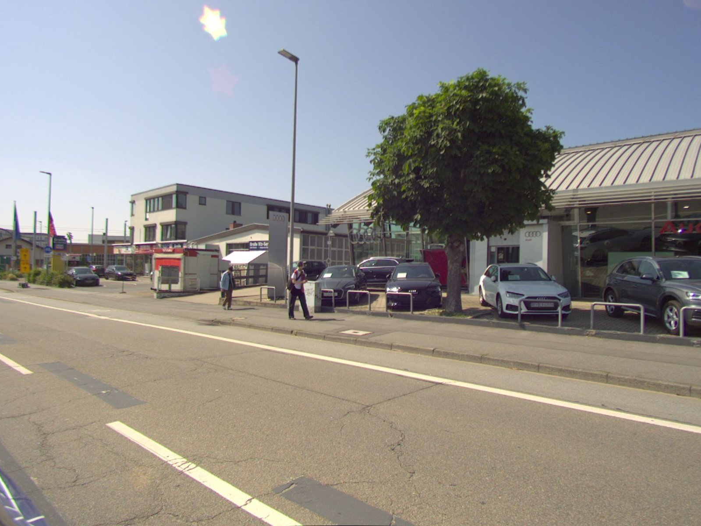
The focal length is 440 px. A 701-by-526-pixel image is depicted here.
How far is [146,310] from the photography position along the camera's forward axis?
59.5ft

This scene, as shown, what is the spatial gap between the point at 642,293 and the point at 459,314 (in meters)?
4.39

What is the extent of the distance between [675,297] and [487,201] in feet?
16.0

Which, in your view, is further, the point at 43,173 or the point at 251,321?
the point at 43,173

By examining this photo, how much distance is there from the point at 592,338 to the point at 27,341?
11.7 metres

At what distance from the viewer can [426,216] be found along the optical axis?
12.5 metres

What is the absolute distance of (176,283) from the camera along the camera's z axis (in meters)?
24.7

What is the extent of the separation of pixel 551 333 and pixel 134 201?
198ft

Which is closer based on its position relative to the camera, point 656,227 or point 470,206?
point 470,206

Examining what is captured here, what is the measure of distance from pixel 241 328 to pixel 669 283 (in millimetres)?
10421

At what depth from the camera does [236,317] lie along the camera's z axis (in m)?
14.4

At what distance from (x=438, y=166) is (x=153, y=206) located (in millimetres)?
51486

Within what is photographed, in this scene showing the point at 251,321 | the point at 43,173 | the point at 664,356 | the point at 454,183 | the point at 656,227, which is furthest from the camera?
the point at 43,173

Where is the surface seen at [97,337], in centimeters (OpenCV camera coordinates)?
(-560, 159, 963)

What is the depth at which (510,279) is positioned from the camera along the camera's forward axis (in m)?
12.6

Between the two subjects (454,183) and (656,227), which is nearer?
(454,183)

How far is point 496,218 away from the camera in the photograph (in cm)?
1221

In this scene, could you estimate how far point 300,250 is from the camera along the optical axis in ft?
115

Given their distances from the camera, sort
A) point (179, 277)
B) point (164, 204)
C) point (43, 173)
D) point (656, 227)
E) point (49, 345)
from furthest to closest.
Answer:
point (164, 204) → point (43, 173) → point (179, 277) → point (656, 227) → point (49, 345)

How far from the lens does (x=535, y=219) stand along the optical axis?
38.5 ft

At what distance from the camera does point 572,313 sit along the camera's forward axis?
39.6 feet

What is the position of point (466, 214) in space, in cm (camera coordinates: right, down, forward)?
(316, -127, 1189)

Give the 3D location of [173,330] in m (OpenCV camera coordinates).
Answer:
(-4.48, 1.67, 11.02)
